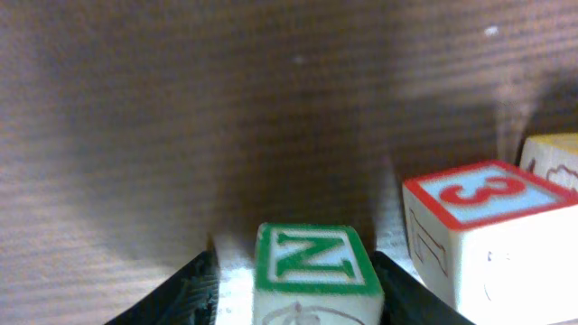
1. Which way should the gripper move sideways to bump into the pale block at (548, 161), right or left, from the camera's view?
right
2. Suppose a camera move to centre the pale block at (548, 161) is too large. Which side of centre will the pale block at (548, 161) end up on, right or left?
left
